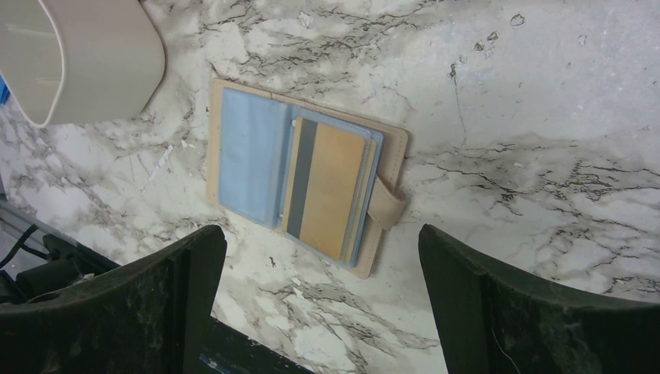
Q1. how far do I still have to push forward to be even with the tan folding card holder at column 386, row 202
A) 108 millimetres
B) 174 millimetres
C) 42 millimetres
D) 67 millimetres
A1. C)

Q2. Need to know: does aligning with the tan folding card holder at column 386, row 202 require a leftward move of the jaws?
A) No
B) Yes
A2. A)

